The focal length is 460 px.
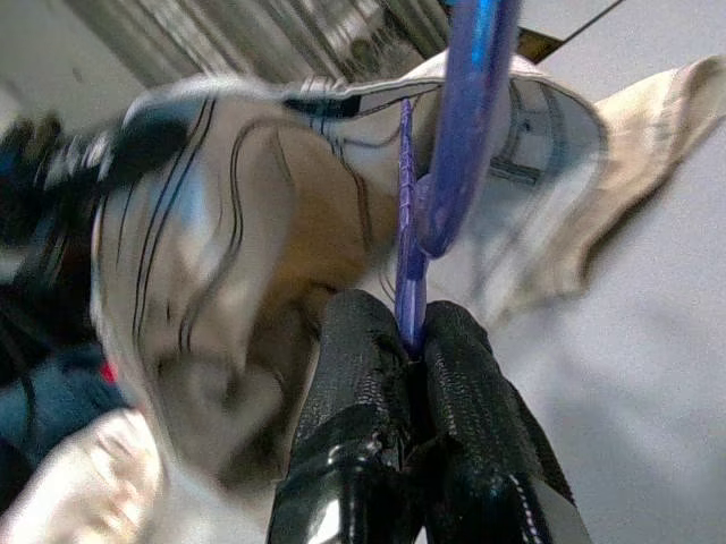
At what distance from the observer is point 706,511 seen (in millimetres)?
147

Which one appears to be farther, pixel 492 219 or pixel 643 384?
pixel 492 219

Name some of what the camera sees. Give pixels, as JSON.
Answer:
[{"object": "blue wire", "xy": [411, 285]}]

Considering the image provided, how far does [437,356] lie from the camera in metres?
0.074

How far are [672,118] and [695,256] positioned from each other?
13.9 cm

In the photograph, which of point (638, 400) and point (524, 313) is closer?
point (638, 400)

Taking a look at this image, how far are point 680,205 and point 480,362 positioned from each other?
0.243 metres

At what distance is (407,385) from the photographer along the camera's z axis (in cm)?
7.2

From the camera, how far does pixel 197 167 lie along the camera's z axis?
235 mm

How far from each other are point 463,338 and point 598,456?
144 mm

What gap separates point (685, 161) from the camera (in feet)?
0.887

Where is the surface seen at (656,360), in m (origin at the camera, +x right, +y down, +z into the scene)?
(0.126, 0.038, 0.194)

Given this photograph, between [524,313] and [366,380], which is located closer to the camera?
[366,380]

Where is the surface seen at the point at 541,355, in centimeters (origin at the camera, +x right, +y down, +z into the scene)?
(9.4, 4.4, 23.8)

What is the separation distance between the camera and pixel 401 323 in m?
0.084

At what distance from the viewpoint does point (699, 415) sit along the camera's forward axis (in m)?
0.168

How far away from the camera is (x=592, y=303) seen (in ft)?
0.788

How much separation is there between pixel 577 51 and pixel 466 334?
56.1 cm
